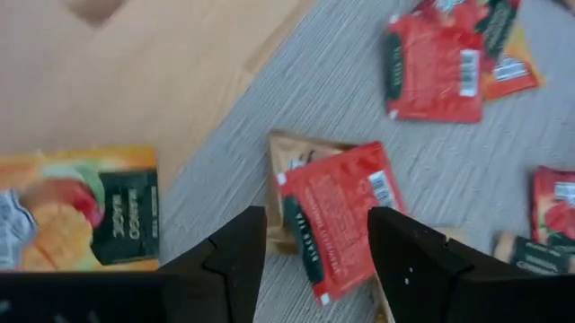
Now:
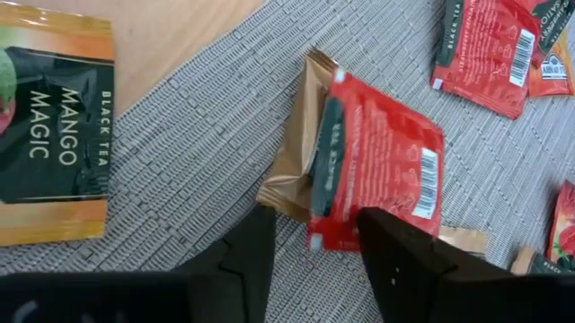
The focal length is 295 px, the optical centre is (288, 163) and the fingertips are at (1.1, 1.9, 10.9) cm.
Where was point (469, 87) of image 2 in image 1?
[423, 109]
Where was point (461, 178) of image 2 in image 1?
[431, 185]
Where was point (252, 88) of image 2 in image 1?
[242, 158]
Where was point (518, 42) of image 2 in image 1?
[462, 61]
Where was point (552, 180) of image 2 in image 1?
[529, 167]
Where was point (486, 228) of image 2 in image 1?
[463, 222]
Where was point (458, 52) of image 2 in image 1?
[406, 85]
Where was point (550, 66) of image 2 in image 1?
[504, 68]
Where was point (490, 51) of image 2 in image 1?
[435, 76]
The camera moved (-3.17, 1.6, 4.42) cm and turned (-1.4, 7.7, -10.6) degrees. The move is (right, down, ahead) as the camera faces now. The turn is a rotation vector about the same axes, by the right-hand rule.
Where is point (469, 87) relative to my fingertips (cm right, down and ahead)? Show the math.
In image 1: (423, 109)
Lens distortion: small
Corrected for the turn = (423, 109) rotated by (1.4, -7.7, 10.6) degrees = (386, 126)
Parallax in x = 386 - 469 = -83 px
Pixels from centre = 386 - 288 = 98 px
Depth = (focal length · move right - pixels from centre · move ahead) / parallax = (295 · (-3.17) - 98 · 4.42) / (-83) = (-935.15 - 433.16) / (-83) = -1368.31 / (-83) = 16.5 cm
Right of the camera = (x - centre x) · depth / focal length = (469 - 288) · 16.5 / 295 = 10.1 cm
Down from the camera = (y - centre y) · depth / focal length = (87 - 163) · 16.5 / 295 = -4.3 cm
Offset = (right, down, depth) - fingertips = (10.1, -4.3, 16.5) - (1.1, 1.9, 10.9) = (9.0, -6.2, 5.6) cm
Would the fingertips close on that exact spot? no
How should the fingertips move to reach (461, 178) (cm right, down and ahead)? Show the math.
In image 1: (431, 185)
Lens distortion: small
Corrected for the turn = (431, 185) rotated by (1.4, -7.7, 10.6) degrees = (379, 198)
Parallax in x = 379 - 461 = -82 px
Pixels from centre = 379 - 288 = 91 px
Depth = (focal length · move right - pixels from centre · move ahead) / parallax = (295 · (-3.17) - 91 · 4.42) / (-82) = (-935.15 - 402.22) / (-82) = -1337.37 / (-82) = 16.3 cm
Right of the camera = (x - centre x) · depth / focal length = (461 - 288) · 16.3 / 295 = 9.6 cm
Down from the camera = (y - centre y) · depth / focal length = (178 - 163) · 16.3 / 295 = 0.8 cm
Offset = (right, down, depth) - fingertips = (9.6, 0.8, 16.3) - (1.1, 1.9, 10.9) = (8.5, -1.1, 5.4) cm
Would the fingertips close on that exact spot? no
